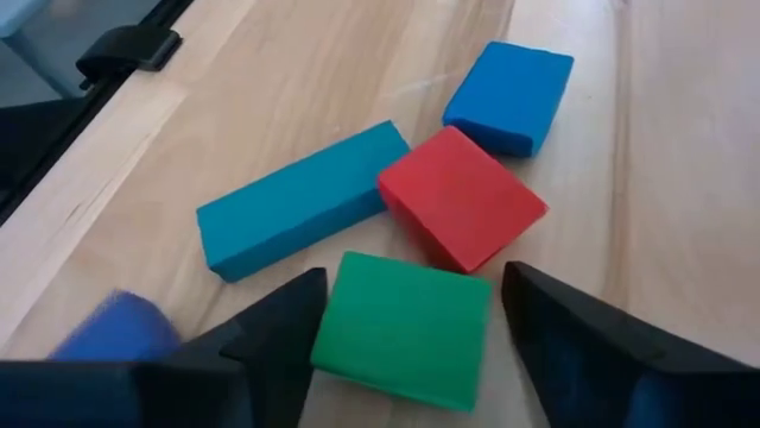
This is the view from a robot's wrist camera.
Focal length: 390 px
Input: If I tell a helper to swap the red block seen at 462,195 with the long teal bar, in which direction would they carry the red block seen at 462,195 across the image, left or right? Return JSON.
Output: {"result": "left"}
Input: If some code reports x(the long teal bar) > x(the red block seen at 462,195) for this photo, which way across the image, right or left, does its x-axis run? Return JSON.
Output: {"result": "left"}
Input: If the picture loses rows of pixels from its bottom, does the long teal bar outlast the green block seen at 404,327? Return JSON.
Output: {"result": "yes"}
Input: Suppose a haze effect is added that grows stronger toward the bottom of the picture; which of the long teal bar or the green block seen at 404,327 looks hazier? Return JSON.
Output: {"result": "the green block"}
